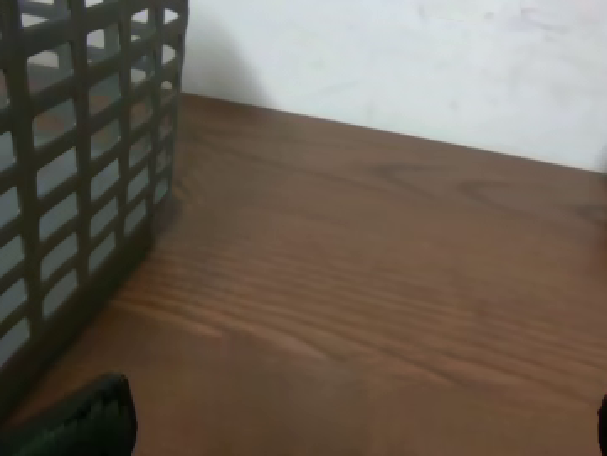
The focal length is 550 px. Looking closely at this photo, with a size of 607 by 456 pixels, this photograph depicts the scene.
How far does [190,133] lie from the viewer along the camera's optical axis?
561 mm

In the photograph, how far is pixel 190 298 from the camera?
0.359 metres

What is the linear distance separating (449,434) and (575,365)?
0.108 metres

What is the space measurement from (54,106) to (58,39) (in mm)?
27

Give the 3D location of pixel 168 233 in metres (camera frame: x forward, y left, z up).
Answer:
(0.417, 0.098, -0.003)

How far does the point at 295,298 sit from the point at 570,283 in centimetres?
21.5

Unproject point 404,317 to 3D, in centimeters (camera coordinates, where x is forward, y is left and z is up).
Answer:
(36.0, -6.8, -5.9)

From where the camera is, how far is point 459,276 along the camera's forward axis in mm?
399

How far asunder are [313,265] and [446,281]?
0.322 feet

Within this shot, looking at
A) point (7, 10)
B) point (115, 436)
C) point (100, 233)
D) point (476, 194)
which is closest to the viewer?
point (115, 436)

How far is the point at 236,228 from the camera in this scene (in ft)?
1.406

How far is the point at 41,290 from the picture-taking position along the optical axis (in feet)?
0.853

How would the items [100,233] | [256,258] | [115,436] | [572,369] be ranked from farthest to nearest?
[256,258] → [572,369] → [100,233] → [115,436]

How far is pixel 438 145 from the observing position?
0.598m

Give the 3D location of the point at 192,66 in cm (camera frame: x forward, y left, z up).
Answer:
(62.8, 12.3, 18.3)

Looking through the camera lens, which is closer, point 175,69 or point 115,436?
point 115,436

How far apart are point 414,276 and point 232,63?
34.8cm

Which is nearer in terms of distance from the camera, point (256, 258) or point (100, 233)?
point (100, 233)

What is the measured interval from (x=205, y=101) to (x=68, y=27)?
0.419 meters

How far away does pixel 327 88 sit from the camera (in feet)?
1.981

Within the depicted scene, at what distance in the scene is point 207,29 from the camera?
23.62 inches

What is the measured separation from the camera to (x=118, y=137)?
290 millimetres

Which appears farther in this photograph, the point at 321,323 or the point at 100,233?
the point at 321,323
